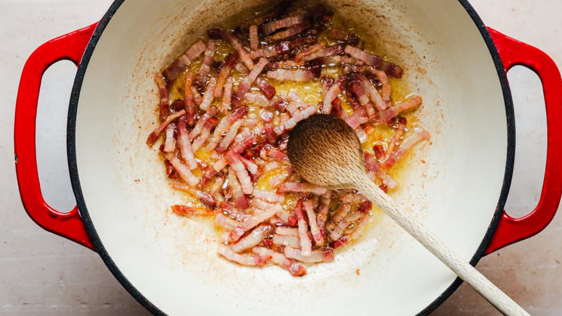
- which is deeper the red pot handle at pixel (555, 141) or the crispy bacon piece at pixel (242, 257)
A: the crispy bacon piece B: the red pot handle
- A
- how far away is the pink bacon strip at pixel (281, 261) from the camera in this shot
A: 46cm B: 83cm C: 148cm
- A
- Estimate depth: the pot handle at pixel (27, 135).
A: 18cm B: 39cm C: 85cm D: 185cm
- B
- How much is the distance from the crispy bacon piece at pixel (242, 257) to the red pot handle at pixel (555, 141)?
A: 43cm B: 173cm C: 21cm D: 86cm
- C
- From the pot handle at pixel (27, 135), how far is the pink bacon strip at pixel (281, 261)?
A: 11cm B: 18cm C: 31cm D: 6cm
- B
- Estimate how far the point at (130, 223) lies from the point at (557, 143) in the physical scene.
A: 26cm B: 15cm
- A
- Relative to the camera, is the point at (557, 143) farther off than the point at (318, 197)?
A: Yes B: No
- B
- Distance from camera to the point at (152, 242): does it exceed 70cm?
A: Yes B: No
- B
